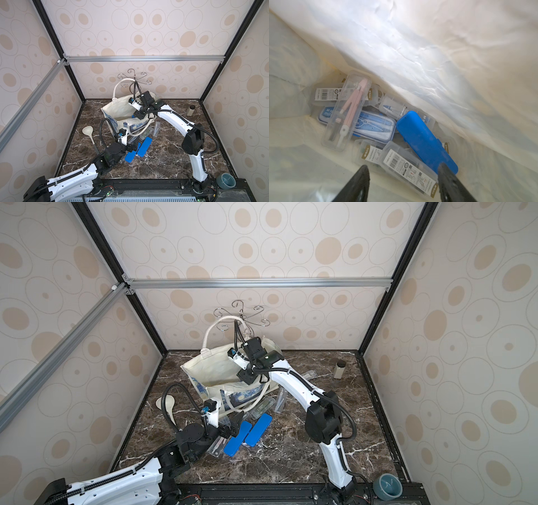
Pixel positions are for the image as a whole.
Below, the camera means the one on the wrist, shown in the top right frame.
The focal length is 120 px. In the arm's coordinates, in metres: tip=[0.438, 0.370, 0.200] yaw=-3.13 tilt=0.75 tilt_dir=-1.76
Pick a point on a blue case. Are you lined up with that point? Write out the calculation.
Blue case: pixel (426, 142)
Spot straight below the gripper: (391, 153)
Offset right in the image: about 0.061 m
Offset up in the image: about 0.017 m
Image right, in the arm's axes = (cos(yaw), sin(yaw)) = (cos(-3.13), sin(-3.13)) = (-1.000, -0.012)
Image up, in the arm's axes = (-sin(yaw), cos(yaw)) = (0.012, -1.000)
Move = offset right * image right + offset up * image up = 0.061 * (-1.000, -0.012) + 0.017 * (0.012, -1.000) = (-0.061, -0.018) m
New position = tip + move = (0.438, 0.370) + (-0.061, -0.018) = (0.377, 0.352) m
Distance to move = sqrt((-0.061)^2 + (-0.018)^2) = 0.064 m
Lined up (within 0.02 m)? 0.064 >= 0.02, so no
